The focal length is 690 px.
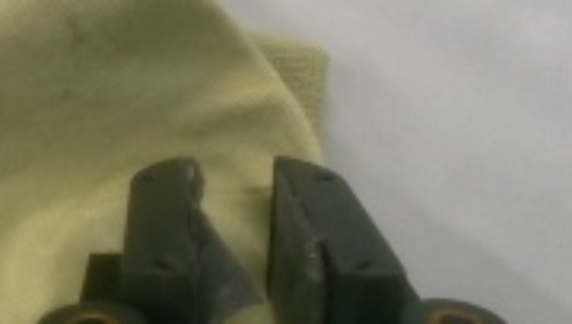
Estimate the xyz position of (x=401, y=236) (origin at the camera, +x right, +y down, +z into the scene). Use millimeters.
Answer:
(20, 14, 131)

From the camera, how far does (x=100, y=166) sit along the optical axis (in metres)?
0.10

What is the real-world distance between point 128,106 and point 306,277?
0.112 feet

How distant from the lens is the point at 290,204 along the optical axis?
0.09 meters

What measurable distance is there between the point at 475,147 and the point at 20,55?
88 mm

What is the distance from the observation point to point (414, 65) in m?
0.15

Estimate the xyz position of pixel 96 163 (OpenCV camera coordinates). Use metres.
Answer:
(-0.027, 0.000, 0.095)

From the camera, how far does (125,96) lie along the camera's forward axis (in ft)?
0.30

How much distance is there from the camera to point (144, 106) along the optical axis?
9.3 cm

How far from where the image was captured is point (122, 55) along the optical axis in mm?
88

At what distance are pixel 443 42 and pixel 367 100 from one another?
20mm

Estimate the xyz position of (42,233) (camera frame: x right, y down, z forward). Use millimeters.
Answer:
(-35, 10, 95)

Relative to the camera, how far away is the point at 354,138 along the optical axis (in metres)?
0.14

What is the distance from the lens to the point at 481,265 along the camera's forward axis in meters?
0.13

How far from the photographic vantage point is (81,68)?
0.284 feet
